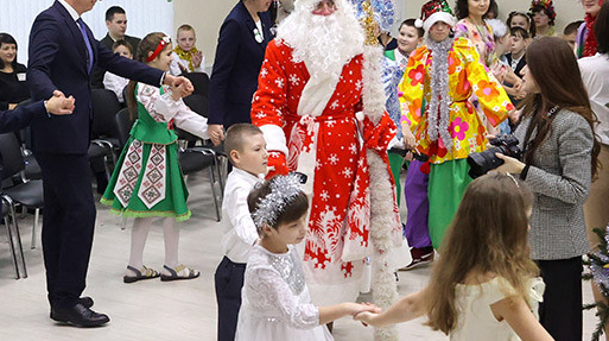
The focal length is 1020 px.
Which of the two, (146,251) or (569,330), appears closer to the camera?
(569,330)

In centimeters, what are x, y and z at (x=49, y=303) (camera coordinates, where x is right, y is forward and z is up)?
(-144, 575, -75)

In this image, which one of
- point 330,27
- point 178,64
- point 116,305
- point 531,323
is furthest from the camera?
point 178,64

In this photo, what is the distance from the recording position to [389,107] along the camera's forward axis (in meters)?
6.99

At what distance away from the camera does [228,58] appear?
19.1 ft

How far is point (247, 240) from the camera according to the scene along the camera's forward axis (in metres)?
3.50

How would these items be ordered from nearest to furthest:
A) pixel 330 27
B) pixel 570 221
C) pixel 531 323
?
pixel 531 323 → pixel 570 221 → pixel 330 27

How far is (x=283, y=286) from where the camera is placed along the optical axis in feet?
10.5

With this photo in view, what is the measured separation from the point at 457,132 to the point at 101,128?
10.5 feet

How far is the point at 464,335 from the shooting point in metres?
2.84

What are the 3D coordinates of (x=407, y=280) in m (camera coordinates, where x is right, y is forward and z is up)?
(0.63, 6.23, -0.67)

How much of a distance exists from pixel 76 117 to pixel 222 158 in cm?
393

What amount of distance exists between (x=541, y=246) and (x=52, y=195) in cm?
269

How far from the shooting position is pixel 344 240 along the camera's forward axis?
4.89 meters

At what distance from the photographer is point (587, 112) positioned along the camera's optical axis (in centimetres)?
365

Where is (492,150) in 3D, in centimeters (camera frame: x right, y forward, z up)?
(66, 363, 7)

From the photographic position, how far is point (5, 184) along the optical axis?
21.7 ft

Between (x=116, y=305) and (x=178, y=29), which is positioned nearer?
(x=116, y=305)

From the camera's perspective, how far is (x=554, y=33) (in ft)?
33.7

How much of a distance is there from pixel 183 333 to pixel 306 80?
1.51 metres

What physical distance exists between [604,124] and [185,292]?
261 centimetres

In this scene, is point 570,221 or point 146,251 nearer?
point 570,221

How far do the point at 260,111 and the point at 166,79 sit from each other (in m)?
1.02
